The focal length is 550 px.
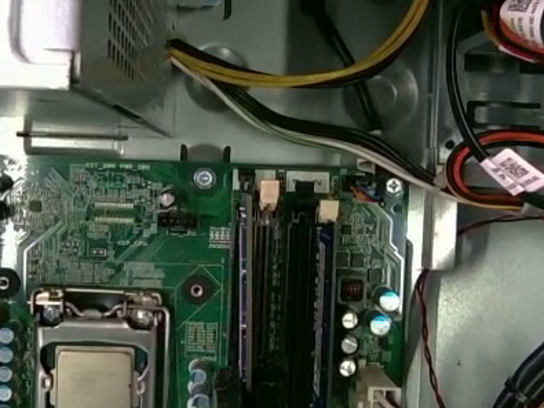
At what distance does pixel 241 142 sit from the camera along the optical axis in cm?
21.7

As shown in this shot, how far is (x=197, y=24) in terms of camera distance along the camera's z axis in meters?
0.21

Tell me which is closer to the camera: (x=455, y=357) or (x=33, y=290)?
(x=33, y=290)

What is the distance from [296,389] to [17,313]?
11.0 centimetres

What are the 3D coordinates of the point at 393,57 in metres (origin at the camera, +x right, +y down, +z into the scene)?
(0.039, -0.047, 0.178)

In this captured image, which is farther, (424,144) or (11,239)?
(424,144)

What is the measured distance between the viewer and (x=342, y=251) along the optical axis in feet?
0.70

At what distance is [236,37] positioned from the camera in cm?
21.5

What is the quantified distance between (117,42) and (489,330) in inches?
8.09

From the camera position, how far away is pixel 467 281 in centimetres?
23.8

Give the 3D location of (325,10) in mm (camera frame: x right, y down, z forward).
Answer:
(21, -77, 217)

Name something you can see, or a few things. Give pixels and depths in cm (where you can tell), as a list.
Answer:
- processor (94, 383): 20.3 cm
- narrow blue strip (245, 295)

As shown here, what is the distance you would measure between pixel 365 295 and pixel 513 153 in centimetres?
8.8

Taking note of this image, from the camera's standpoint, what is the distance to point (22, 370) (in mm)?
204

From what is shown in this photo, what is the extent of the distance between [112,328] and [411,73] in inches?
6.03

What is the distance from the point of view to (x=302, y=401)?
204 mm

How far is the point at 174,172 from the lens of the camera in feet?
0.68

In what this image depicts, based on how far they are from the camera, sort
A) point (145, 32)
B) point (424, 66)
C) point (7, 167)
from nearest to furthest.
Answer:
point (145, 32) → point (7, 167) → point (424, 66)
